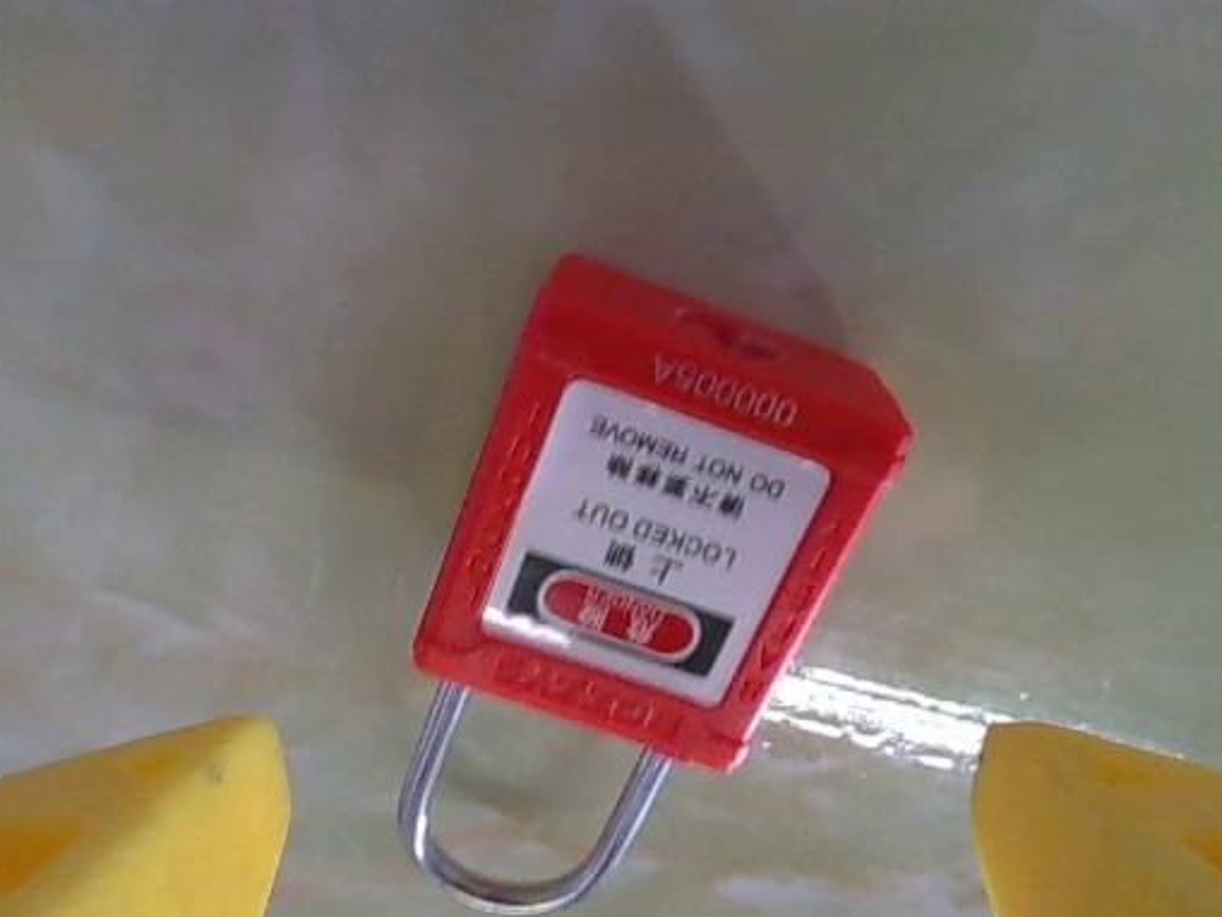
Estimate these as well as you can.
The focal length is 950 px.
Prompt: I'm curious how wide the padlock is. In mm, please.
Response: 37

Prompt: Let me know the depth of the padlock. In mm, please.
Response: 92

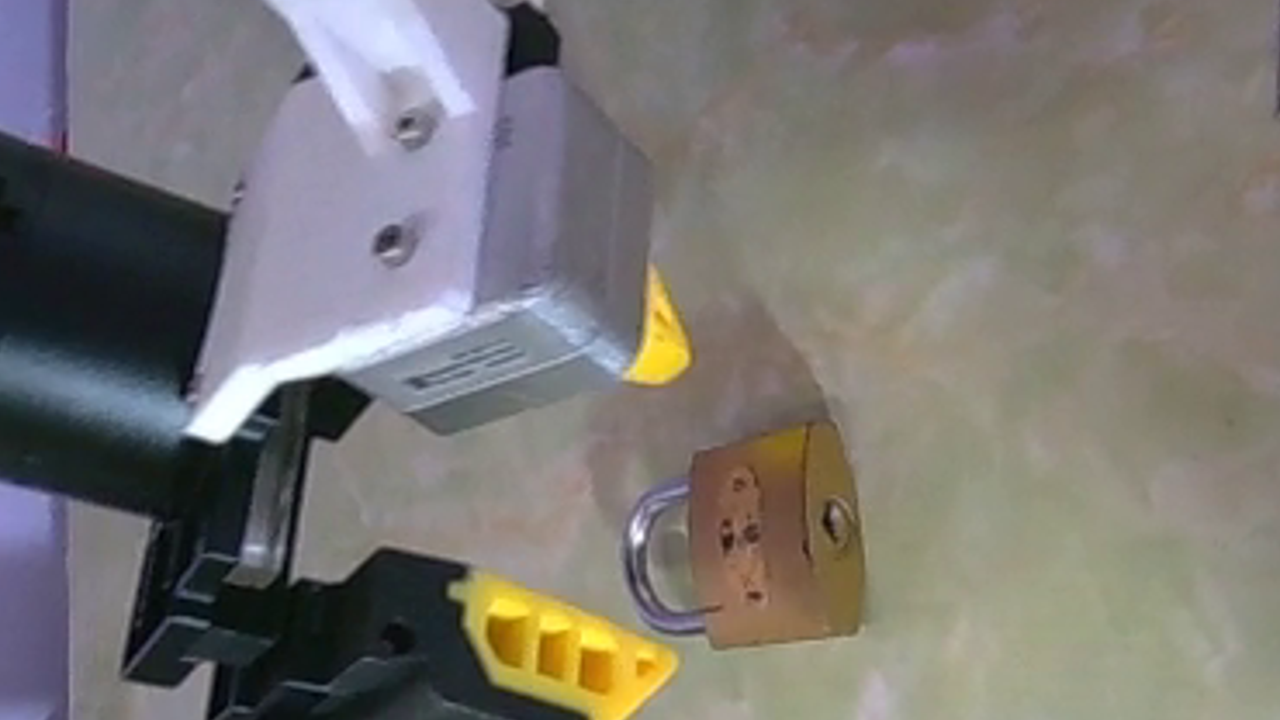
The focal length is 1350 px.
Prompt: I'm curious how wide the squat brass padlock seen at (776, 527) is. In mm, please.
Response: 47

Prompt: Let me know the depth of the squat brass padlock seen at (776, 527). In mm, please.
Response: 296

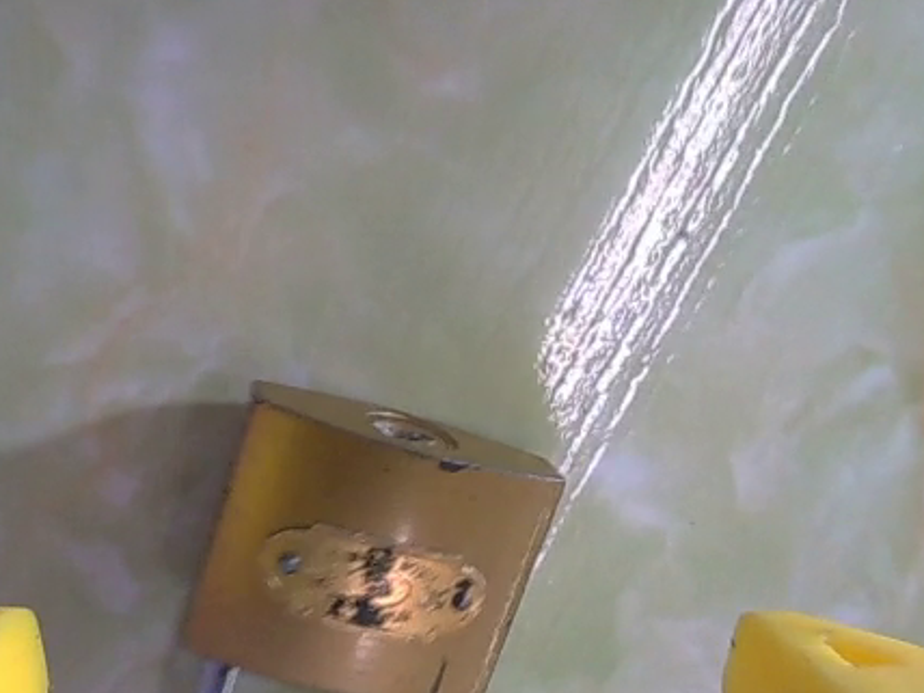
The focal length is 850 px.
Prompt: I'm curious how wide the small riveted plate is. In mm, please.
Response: 13

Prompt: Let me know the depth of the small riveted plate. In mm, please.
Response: 118

